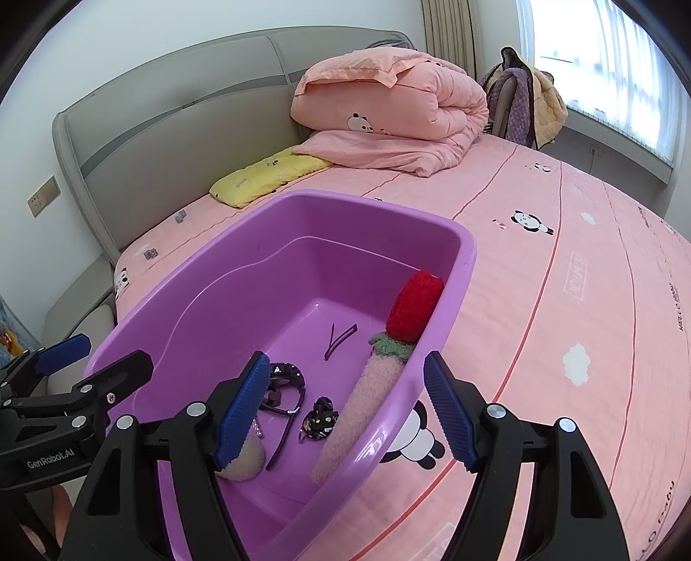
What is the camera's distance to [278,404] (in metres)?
0.317

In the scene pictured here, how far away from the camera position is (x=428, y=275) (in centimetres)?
22.0

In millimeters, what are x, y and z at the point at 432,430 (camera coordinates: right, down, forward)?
(101, 162, 275)

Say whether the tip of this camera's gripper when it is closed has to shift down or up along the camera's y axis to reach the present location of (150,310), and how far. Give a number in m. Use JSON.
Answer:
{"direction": "up", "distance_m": 0.020}

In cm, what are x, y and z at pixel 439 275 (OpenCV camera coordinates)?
(9.8, -2.0, 27.3)

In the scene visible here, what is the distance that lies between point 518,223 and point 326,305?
20.03 inches

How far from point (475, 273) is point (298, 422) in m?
0.386

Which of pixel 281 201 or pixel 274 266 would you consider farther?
pixel 274 266

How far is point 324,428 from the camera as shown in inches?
10.77

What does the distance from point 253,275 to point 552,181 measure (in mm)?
1072

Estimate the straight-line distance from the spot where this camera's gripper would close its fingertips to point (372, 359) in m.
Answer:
0.076

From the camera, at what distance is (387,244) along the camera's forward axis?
0.987 ft

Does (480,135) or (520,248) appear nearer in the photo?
(520,248)

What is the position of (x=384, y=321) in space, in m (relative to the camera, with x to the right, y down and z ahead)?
(0.054, 0.040, 0.385)

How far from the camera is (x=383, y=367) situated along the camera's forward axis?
0.193 m

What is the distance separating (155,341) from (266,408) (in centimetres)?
16.3

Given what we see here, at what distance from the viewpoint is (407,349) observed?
0.204 metres

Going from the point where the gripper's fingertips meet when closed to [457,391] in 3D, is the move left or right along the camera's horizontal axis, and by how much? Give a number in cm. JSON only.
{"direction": "right", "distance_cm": 4.0}

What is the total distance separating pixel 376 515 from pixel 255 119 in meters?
1.164

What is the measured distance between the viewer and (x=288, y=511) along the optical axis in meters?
0.222

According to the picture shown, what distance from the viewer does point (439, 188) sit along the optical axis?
68.9 centimetres

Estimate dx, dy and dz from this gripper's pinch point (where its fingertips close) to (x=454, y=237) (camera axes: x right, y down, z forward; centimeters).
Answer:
(10.1, -9.0, 10.4)

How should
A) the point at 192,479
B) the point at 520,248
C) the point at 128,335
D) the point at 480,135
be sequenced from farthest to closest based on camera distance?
the point at 480,135 → the point at 520,248 → the point at 128,335 → the point at 192,479

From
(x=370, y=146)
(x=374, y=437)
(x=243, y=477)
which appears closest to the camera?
(x=374, y=437)

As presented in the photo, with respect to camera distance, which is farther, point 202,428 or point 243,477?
point 243,477

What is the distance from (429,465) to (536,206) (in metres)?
0.737

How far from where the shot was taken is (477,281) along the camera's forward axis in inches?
17.01
